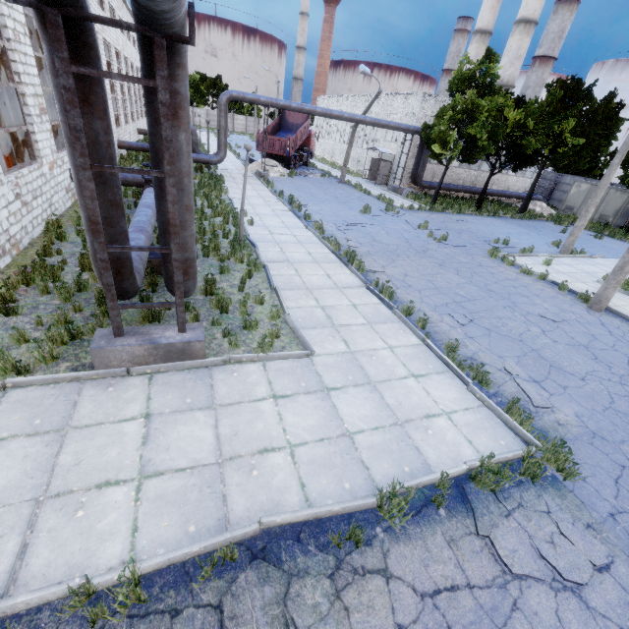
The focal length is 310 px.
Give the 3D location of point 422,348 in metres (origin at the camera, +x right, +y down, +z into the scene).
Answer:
(2.59, 0.82, 7.57)

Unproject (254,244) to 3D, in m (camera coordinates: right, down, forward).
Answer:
(-2.22, -2.58, 11.55)

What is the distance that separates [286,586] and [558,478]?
14.7 feet

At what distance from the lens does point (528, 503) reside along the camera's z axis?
4.51 metres

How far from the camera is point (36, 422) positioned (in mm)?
4477

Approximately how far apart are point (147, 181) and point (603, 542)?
1543 cm

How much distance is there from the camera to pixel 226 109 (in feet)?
68.6

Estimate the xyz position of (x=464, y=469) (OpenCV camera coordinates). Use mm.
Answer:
(2241, 2315, 4703)

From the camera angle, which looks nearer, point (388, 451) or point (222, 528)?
point (222, 528)

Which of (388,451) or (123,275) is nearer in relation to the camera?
(388,451)

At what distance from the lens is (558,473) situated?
16.5 ft

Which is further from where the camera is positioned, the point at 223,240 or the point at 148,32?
the point at 223,240

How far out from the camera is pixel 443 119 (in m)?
22.9

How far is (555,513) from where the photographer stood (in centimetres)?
446

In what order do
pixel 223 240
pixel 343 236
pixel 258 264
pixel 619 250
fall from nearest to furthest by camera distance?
pixel 258 264 < pixel 223 240 < pixel 343 236 < pixel 619 250

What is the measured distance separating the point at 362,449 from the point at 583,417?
4862 millimetres

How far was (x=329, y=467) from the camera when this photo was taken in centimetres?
455

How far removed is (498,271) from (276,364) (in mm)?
11677

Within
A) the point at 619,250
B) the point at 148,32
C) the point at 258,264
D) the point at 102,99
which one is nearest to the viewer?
the point at 148,32

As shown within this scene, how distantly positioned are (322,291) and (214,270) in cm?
332

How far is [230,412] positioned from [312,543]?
2.24 meters

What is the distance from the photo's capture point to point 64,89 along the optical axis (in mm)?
3592

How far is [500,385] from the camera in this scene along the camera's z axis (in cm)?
678
